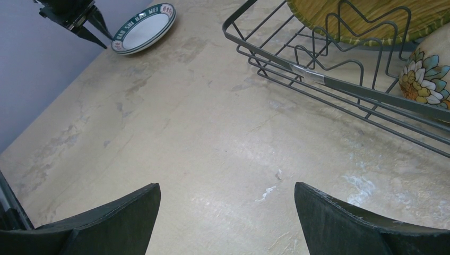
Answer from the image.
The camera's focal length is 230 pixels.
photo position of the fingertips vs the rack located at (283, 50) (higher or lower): lower
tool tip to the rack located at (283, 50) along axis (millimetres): 308
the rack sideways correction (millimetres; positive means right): +102
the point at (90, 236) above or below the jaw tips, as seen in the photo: below
